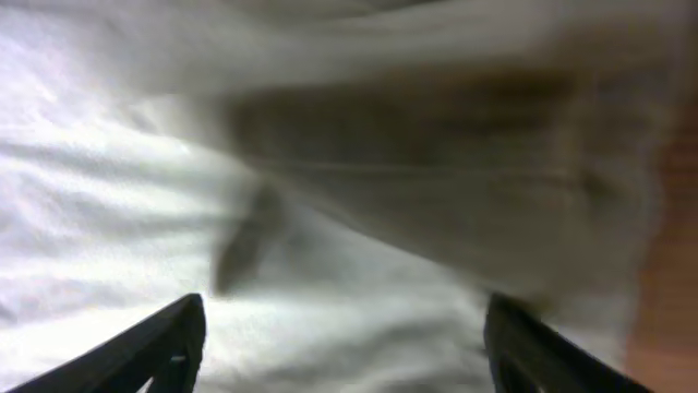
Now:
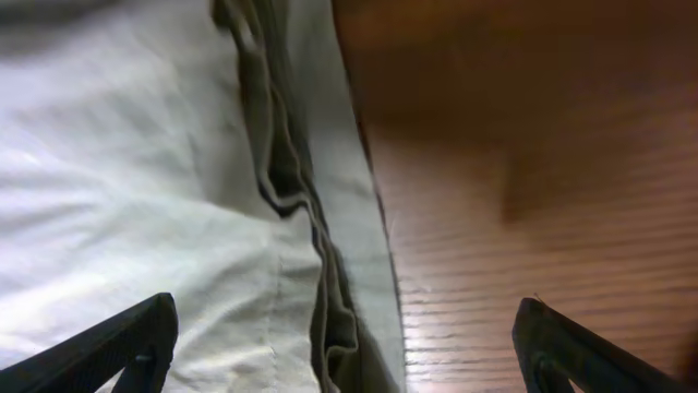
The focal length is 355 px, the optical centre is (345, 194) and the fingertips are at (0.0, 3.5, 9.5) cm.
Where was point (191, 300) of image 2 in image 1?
[337, 353]
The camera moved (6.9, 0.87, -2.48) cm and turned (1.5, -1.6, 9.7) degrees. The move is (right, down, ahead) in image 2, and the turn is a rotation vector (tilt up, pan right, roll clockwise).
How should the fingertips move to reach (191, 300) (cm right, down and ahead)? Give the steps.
In image 1: (337, 353)
Lens distortion: small
Corrected for the turn = (337, 353) rotated by (-1.5, 1.6, -9.7) degrees = (375, 363)
Disparity in x = 375 - 191 = 184 px
Pixels from centre = 375 - 345 = 30 px
Depth = (focal length * move right - pixels from centre * move ahead) / disparity = (355 * 6.9 - 30 * (-2.48)) / 184 = (2449.5 - (-74.4)) / 184 = 2523.9 / 184 = 13.7 cm
Right of the camera = (x - centre x) * depth / focal length = (191 - 345) * 13.7 / 355 = -5.9 cm
Down from the camera = (y - centre y) * depth / focal length = (300 - 194) * 13.7 / 355 = 4.1 cm
Offset = (right, down, depth) - fingertips = (-5.9, 4.1, 13.7) - (0.0, 3.5, 9.5) = (-5.9, 0.6, 4.2) cm
Between the fingers? no
